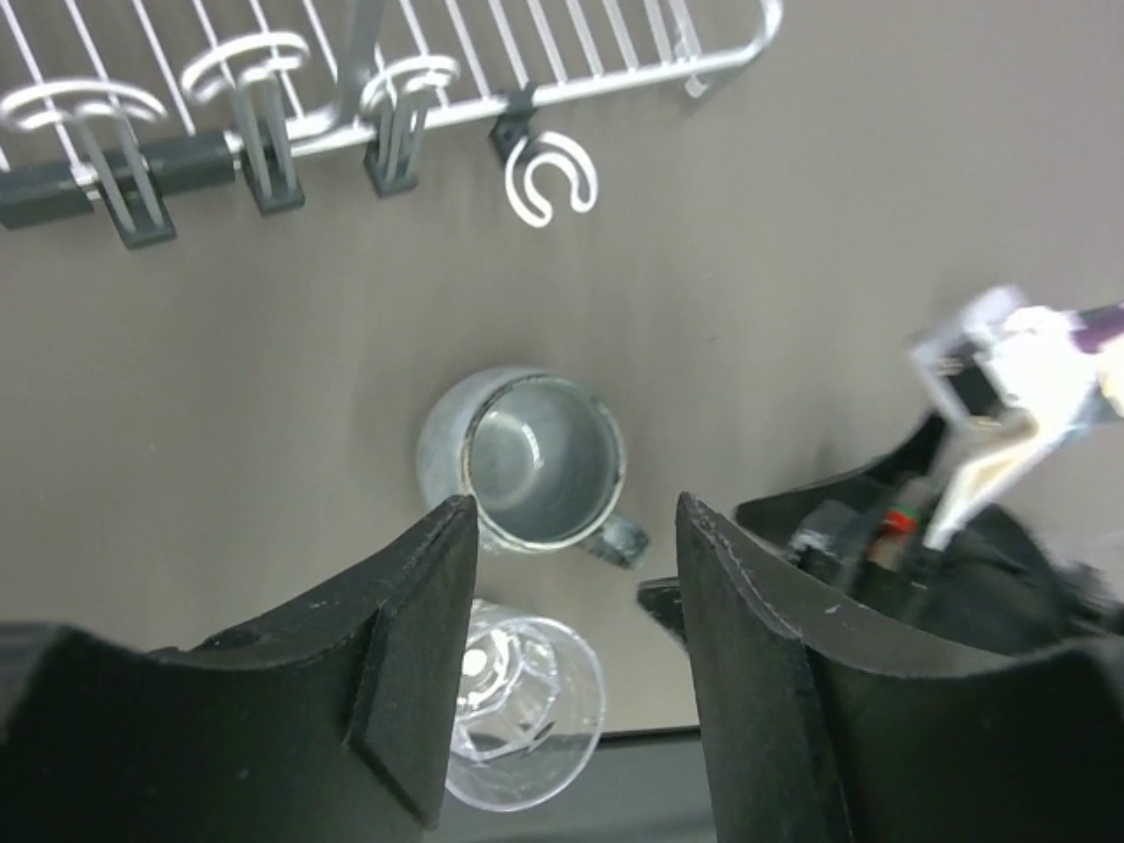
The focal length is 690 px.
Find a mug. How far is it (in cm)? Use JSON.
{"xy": [520, 439], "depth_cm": 39.8}
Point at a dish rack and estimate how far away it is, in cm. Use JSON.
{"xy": [137, 104], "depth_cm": 21.9}
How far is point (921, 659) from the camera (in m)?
0.063
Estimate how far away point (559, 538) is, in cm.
31.8
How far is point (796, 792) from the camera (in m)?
0.069
